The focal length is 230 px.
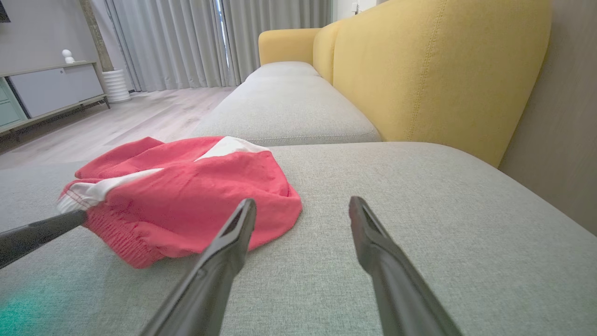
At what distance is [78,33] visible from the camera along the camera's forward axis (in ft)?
8.079

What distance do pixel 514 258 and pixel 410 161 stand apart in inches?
7.86

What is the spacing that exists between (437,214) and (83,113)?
3380 millimetres

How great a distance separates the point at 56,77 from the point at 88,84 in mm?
363

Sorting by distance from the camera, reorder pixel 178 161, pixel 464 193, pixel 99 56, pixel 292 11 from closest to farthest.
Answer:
pixel 178 161 → pixel 464 193 → pixel 99 56 → pixel 292 11

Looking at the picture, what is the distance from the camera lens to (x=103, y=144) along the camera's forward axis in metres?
1.584

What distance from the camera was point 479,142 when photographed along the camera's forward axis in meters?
0.571

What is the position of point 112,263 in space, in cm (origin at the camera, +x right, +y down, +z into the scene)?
(-17.1, 7.1, 20.5)

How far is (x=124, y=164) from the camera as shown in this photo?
21.4 cm

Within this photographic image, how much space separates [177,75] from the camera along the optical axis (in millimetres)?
3349

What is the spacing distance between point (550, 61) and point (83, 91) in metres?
3.245

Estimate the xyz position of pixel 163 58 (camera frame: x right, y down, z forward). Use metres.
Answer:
(-1.947, -1.839, 3.233)

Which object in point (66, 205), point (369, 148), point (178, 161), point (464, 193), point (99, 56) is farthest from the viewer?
point (99, 56)

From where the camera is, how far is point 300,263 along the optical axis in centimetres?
20.4

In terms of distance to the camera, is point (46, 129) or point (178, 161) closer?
point (178, 161)

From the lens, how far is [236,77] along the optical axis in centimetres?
341.4

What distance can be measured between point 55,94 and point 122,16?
182.8cm

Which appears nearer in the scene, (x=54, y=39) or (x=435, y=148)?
(x=435, y=148)

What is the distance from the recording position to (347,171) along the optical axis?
33.9 cm

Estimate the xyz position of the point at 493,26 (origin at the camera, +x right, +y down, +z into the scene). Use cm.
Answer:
(39.5, -32.6, 44.3)

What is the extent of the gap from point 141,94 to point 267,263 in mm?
3975

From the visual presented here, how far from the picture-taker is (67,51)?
2.196 metres
